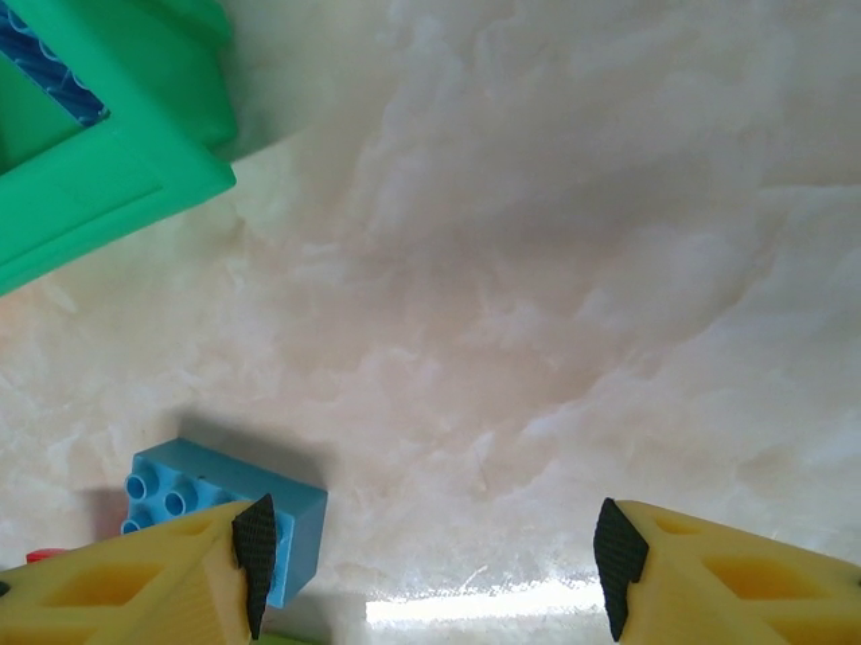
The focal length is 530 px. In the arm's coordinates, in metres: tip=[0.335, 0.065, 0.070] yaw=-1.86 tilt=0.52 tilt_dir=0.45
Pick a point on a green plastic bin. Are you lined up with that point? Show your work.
Green plastic bin: pixel (82, 184)
Where the gripper would land: (509, 437)
Error right in the picture: about -0.109 m
Error up in the picture: about 0.071 m
Picture right, in the arm's axes = (cos(yaw), sin(yaw)) = (cos(-1.86), sin(-1.86)) = (-0.285, -0.958)
Picture up, in the arm's axes = (-sin(yaw), cos(yaw)) = (0.958, -0.285)
Move = error right * picture right + error up * picture up = -0.109 * (-0.285, -0.958) + 0.071 * (0.958, -0.285) = (0.099, 0.084) m
Goal = tip + move = (0.335, 0.065) + (0.099, 0.084) = (0.434, 0.149) m
Length of the move = sqrt(0.099^2 + 0.084^2) = 0.130 m
Lined up (within 0.02 m)? 0.130 >= 0.02, so no
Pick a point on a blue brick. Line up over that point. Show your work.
Blue brick: pixel (180, 477)
Where the gripper would land: (509, 437)
Error right in the picture: about -0.100 m
Error up in the picture: about -0.017 m
Picture right, in the arm's axes = (cos(yaw), sin(yaw)) = (cos(-1.86), sin(-1.86)) = (-0.285, -0.958)
Picture up, in the arm's axes = (-sin(yaw), cos(yaw)) = (0.958, -0.285)
Move = error right * picture right + error up * picture up = -0.100 * (-0.285, -0.958) + (-0.017) * (0.958, -0.285) = (0.012, 0.101) m
Goal = tip + move = (0.335, 0.065) + (0.012, 0.101) = (0.347, 0.166) m
Length of the move = sqrt(0.012^2 + 0.101^2) = 0.102 m
Lined up already (within 0.02 m)? 0.102 >= 0.02, so no
